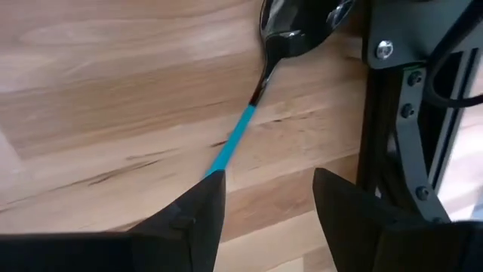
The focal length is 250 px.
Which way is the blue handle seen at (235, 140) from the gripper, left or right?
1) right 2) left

2

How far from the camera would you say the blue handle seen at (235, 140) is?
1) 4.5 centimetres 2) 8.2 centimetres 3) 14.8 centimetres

3

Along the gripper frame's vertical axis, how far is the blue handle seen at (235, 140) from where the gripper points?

up by 0.2 centimetres

